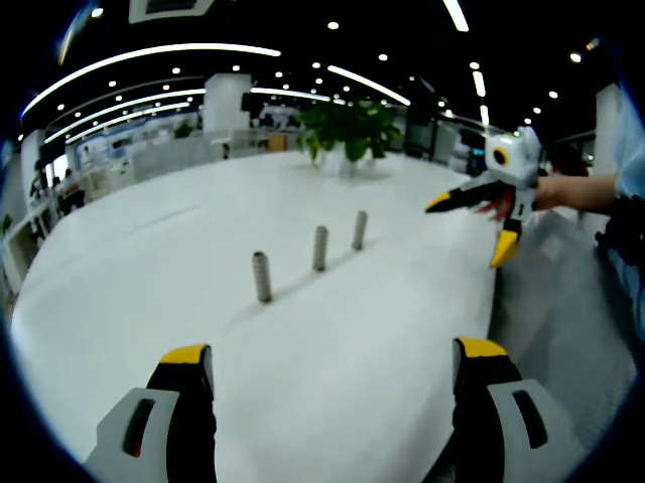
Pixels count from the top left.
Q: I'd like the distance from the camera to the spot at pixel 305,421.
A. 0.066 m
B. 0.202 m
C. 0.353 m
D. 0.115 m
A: D
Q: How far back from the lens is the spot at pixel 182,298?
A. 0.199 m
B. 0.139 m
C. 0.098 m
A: A
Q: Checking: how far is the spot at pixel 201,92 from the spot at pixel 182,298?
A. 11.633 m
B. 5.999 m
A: B
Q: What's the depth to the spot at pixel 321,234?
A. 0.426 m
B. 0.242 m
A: B
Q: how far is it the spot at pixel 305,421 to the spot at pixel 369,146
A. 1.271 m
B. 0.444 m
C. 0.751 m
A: C
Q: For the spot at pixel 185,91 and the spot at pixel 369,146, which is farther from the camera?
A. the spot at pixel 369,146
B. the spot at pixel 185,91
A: B
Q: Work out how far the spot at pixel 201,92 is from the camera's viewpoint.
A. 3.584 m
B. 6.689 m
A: A
